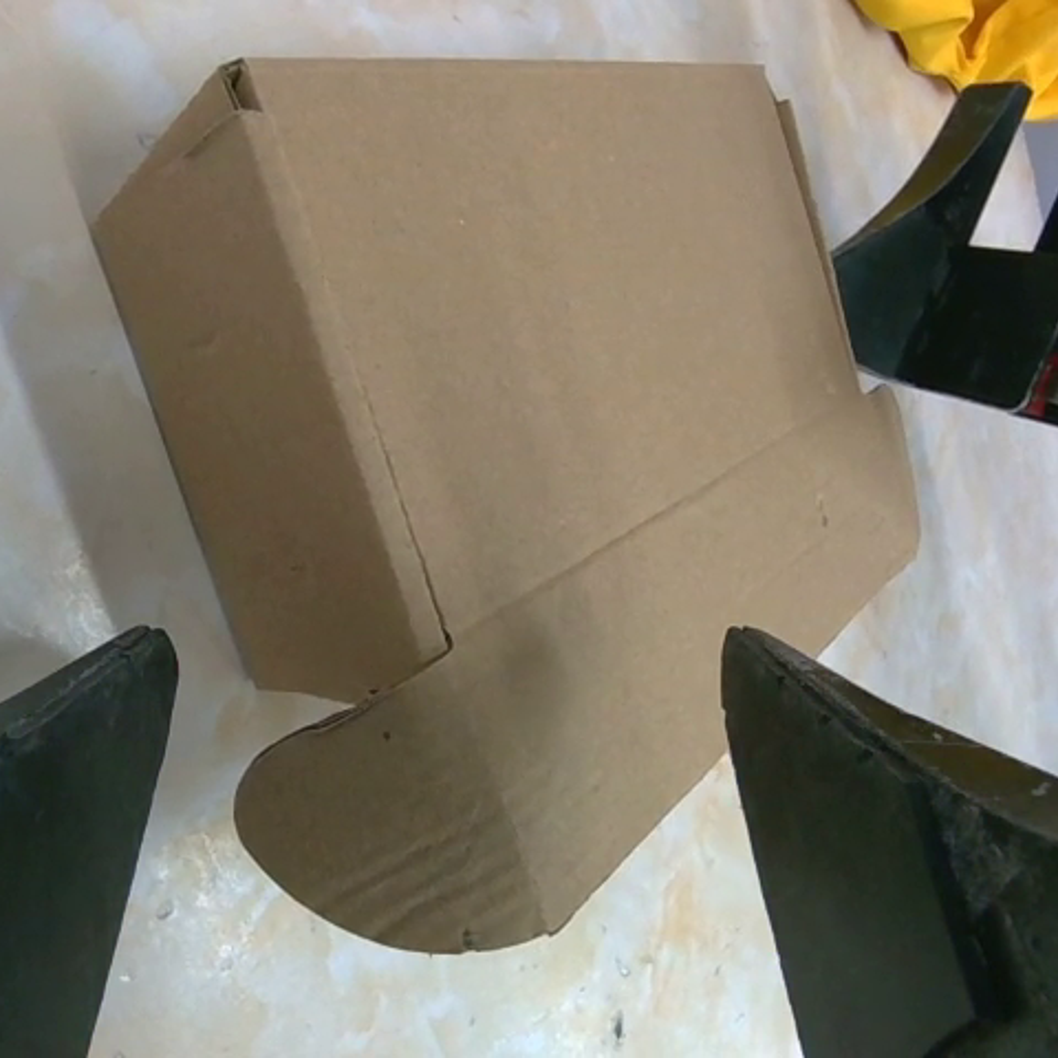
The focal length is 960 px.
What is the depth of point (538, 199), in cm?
17.8
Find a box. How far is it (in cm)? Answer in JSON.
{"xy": [541, 457], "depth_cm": 16.7}
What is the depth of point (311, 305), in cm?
13.9
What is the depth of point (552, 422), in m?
0.17
